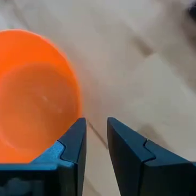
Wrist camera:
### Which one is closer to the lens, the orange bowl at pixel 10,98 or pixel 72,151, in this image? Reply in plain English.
The closer one is pixel 72,151.

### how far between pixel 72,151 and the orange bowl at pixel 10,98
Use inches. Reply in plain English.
Around 5.2in.

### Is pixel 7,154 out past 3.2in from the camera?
Yes.

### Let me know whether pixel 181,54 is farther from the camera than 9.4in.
No.

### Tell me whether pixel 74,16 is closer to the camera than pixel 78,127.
No.

